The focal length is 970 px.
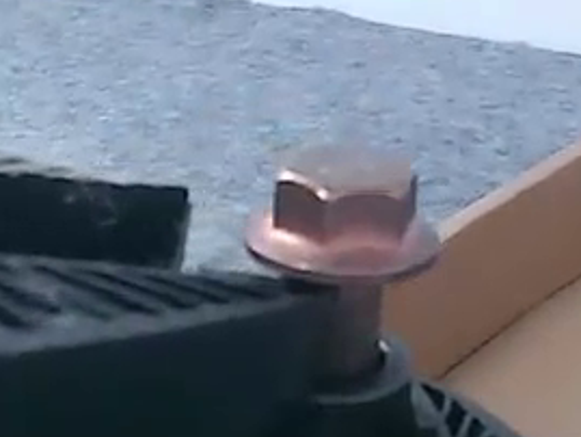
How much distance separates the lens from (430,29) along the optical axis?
467 mm

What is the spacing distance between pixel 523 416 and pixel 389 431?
0.131 m

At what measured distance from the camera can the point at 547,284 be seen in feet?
0.875

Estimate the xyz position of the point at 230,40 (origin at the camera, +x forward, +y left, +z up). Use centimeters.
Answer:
(47.8, 2.9, 8.7)

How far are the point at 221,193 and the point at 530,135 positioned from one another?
4.69 inches

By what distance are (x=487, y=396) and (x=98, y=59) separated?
11.51 inches

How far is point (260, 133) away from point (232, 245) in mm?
80

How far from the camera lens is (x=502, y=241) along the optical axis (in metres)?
0.253

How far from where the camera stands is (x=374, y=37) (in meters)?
0.465

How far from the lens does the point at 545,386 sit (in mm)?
244

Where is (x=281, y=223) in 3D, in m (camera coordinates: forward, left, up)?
(0.112, 0.001, -0.001)

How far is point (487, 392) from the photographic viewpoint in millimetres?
244

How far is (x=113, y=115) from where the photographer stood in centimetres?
41.4

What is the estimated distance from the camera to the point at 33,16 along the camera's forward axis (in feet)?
1.744

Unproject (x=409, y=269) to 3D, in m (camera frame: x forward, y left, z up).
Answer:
(0.109, -0.013, -0.006)

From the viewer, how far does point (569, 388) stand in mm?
242
